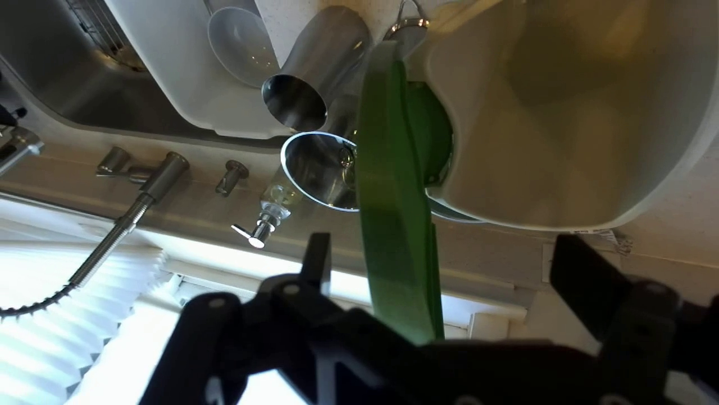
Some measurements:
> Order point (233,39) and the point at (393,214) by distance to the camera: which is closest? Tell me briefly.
Looks like the point at (393,214).
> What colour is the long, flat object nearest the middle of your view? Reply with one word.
Green
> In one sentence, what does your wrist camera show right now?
It shows a tilted view of a kitchen counter beside a sink, with metal cups, a tap, a soap dispenser, a large pale container and a long flat object in front of them, and my dark gripper at the bottom edge.
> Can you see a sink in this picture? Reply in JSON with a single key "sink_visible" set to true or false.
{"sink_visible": true}
